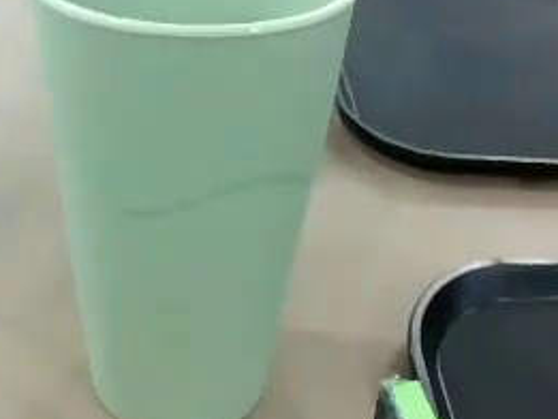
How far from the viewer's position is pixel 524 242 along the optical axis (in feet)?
1.248

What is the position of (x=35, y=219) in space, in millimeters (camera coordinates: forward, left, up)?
(358, 116, -5)

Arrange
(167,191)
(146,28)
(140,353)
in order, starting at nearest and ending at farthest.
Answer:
(146,28), (167,191), (140,353)

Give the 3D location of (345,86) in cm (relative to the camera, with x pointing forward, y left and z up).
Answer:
(47.8, -4.2, 7.6)

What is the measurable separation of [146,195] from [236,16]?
0.260 feet

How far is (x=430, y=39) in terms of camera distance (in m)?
0.562

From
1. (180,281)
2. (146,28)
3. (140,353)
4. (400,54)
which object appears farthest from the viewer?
(400,54)

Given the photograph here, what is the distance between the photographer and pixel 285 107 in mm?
186

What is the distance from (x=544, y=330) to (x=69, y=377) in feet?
0.661

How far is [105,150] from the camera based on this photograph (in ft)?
0.614

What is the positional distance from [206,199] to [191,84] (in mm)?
34

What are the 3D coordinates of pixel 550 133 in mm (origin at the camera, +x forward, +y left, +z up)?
(466, -172, 46)

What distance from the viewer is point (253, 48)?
16.9 cm

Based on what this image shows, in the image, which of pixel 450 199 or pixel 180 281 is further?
pixel 450 199

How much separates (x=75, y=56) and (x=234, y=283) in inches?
3.17

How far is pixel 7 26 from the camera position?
0.532 meters

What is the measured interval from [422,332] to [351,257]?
0.070 meters

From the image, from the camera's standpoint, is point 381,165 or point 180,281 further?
point 381,165

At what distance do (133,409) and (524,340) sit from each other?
168mm

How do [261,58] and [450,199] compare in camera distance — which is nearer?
[261,58]

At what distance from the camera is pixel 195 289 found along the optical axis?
21.6 cm

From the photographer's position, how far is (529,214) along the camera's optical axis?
39.9 cm

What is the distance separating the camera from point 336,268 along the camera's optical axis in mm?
351
